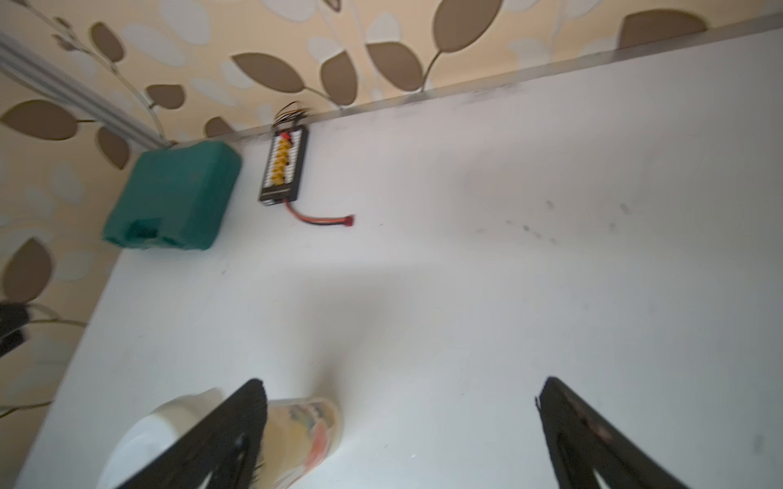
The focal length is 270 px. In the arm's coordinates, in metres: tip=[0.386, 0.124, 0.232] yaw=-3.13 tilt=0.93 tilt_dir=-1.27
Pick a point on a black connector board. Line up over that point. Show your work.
Black connector board: at (281, 175)
Where the gripper would land: (473, 379)
Error right in the image ~ -0.286 m
Error up in the image ~ 0.290 m
Image right, in the arm's axes = (cos(yaw), sin(yaw)) = (cos(-3.13), sin(-3.13)) = (-1.000, -0.012)
Image up, in the arm's axes = (-sin(yaw), cos(yaw)) = (0.012, -1.000)
Move = error right * image right + error up * image up = -0.286 * (-1.000, -0.012) + 0.290 * (0.012, -1.000) = (0.289, -0.287) m
Goal = tip + move = (0.386, 0.124) + (0.289, -0.287) = (0.675, -0.163) m
Distance to move = sqrt(0.289**2 + (-0.287)**2) = 0.407 m
Lined up before moving (within 0.02 m)? 0.407 >= 0.02, so no
